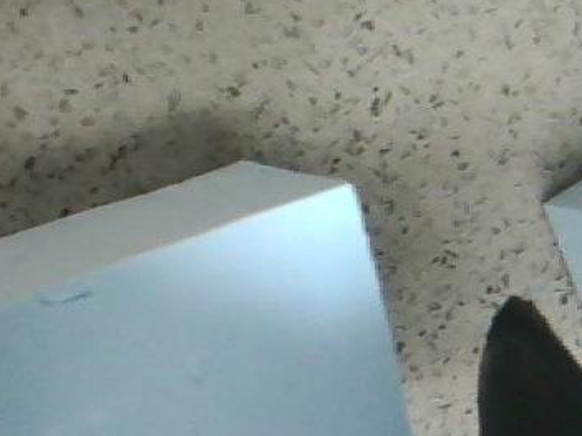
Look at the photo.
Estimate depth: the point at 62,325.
Measured from the camera, the point at 62,325 is 4.3 inches away.
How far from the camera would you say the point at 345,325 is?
From where the picture was taken, the point at 345,325 is about 4.8 inches away.
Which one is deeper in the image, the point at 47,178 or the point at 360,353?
Measured from the camera, the farther of the point at 360,353 and the point at 47,178 is the point at 47,178.
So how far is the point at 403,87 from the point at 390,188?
Taking depth into account, the point at 403,87 and the point at 390,188 are 0.9 inches apart.
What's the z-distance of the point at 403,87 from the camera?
The camera is separated from the point at 403,87 by 7.3 inches.
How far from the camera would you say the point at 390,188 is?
The camera depth at the point at 390,188 is 7.4 inches.
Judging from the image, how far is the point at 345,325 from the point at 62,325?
Between the point at 345,325 and the point at 62,325, the distance is 1.6 inches.
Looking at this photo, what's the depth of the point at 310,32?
From where the picture was taken, the point at 310,32 is about 7.0 inches away.
